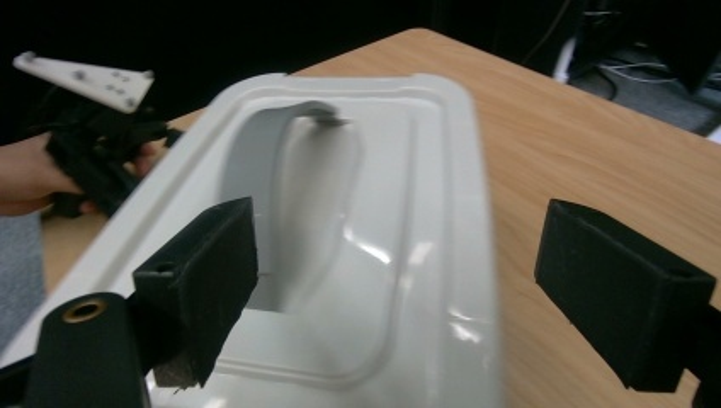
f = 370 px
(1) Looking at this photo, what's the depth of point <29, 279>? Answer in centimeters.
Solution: approximately 107.9 centimeters
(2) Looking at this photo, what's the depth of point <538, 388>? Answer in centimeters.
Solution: approximately 23.0 centimeters
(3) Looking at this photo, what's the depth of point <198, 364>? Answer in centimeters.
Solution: approximately 6.8 centimeters
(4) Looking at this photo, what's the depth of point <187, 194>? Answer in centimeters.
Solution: approximately 20.9 centimeters
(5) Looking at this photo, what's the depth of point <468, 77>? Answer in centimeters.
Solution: approximately 50.5 centimeters
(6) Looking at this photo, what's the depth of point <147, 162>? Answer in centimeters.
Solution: approximately 37.2 centimeters
